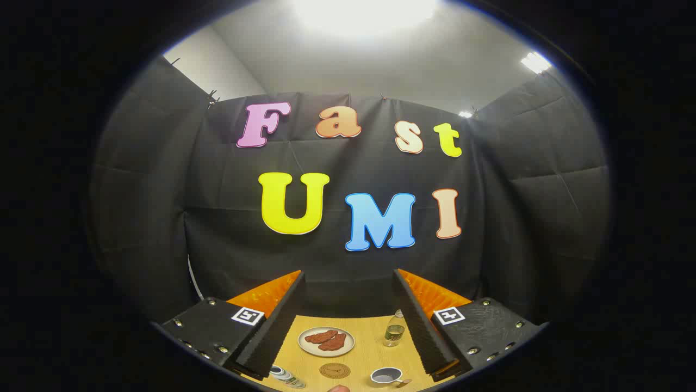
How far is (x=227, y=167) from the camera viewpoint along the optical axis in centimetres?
67.9

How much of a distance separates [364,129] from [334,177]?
337mm

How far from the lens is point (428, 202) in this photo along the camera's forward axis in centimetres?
86.2

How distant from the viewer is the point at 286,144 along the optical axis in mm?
762

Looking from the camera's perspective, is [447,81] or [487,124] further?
[447,81]

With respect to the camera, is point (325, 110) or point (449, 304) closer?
point (449, 304)

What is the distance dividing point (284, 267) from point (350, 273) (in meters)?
0.305

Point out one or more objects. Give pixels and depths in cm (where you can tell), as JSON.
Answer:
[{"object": "white plate", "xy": [327, 342]}, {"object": "cup", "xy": [386, 375]}, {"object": "bottle", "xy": [395, 329], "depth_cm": 41.0}, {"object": "table", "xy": [359, 326], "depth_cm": 56.9}, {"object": "coaster", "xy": [334, 371]}]

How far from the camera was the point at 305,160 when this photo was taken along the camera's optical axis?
30.44 inches

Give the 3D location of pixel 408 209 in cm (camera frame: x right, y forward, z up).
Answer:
(26.7, 83.8, -3.8)

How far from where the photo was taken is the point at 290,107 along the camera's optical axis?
78.9 cm

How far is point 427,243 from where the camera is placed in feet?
2.786

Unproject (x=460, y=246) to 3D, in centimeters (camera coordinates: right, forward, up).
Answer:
(63.1, 88.1, -29.4)

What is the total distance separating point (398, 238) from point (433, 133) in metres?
0.725

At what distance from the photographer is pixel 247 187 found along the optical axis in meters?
0.695

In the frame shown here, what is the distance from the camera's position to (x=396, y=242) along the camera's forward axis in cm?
81.1

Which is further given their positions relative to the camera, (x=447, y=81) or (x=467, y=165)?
(x=447, y=81)

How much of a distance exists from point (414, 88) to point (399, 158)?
1396mm
